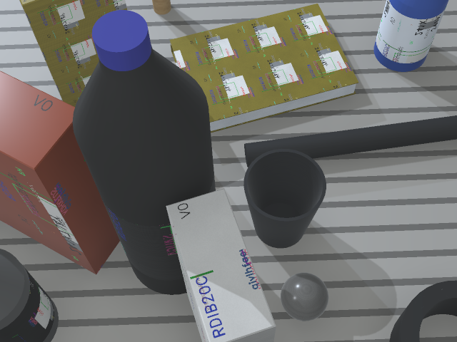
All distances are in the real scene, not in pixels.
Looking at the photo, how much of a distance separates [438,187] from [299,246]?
0.516ft

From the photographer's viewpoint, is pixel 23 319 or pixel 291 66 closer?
pixel 23 319

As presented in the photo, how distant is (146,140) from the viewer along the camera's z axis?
370 mm

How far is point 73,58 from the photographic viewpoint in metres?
0.627

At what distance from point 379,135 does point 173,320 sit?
276mm

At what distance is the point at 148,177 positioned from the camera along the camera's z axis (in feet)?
1.269

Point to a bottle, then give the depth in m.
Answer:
(143, 144), 0.371 m

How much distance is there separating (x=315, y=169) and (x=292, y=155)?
25 millimetres

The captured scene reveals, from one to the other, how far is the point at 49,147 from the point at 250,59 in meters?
0.324

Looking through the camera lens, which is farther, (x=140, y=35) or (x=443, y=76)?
(x=443, y=76)

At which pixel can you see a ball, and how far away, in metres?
[304,296], 0.537 metres

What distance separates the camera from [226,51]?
700 millimetres

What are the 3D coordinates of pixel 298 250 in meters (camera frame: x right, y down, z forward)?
(0.067, 0.077, 0.603)

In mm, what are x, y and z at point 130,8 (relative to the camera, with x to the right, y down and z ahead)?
(-120, -199, 764)

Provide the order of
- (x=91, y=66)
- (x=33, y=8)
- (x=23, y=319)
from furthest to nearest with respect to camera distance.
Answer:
1. (x=91, y=66)
2. (x=33, y=8)
3. (x=23, y=319)

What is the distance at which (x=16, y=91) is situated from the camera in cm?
45.0

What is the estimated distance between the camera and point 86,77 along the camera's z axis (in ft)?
2.158

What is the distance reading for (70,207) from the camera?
48.7cm

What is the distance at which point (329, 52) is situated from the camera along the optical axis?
69.6 centimetres
